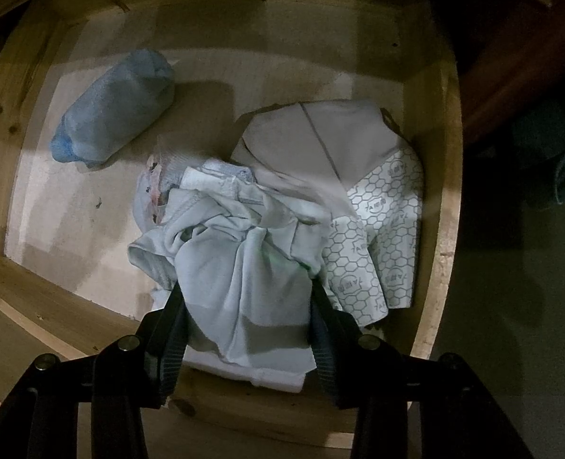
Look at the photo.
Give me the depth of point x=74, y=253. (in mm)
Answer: Approx. 192 millimetres.
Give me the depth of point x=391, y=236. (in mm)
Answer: Approx. 129 millimetres.
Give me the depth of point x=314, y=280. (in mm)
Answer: Approx. 117 millimetres.
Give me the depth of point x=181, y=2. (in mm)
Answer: Approx. 193 millimetres.
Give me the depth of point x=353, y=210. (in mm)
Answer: Approx. 137 millimetres.
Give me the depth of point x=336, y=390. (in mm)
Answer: Approx. 67 millimetres.
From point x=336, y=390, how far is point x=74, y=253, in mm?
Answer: Approx. 221 millimetres.
